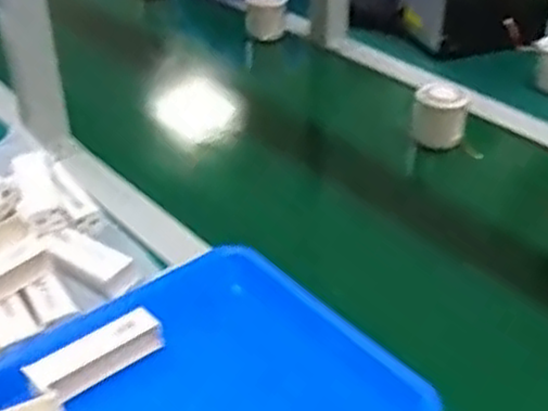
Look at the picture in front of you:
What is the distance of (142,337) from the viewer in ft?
1.977

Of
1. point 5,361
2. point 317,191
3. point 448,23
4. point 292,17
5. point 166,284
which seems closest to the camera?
point 5,361

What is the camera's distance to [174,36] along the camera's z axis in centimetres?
133.2

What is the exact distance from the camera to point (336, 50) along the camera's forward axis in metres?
1.079

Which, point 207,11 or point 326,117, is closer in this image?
point 326,117

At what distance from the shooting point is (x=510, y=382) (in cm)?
79.8

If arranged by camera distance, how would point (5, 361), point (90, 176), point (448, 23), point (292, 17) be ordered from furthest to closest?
1. point (292, 17)
2. point (448, 23)
3. point (90, 176)
4. point (5, 361)

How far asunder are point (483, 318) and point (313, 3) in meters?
0.508

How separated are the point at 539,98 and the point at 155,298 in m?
0.603

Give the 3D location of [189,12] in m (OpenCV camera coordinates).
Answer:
(-0.142, -0.325, 1.294)

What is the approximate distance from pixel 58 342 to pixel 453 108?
49.5 cm

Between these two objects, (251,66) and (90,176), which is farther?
(251,66)

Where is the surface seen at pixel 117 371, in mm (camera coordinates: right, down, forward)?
(-121, 128, 593)

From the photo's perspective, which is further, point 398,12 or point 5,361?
point 398,12

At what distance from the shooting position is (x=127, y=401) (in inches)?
23.03

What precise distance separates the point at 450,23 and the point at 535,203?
339 millimetres

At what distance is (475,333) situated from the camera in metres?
0.818

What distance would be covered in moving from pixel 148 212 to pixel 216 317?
0.327m

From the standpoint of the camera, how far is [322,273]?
4.216 feet

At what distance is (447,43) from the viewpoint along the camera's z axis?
1027mm

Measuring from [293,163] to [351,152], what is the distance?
4.95 inches

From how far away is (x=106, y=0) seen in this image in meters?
1.506

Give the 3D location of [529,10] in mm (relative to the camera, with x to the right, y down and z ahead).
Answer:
(354, -271, 1062)
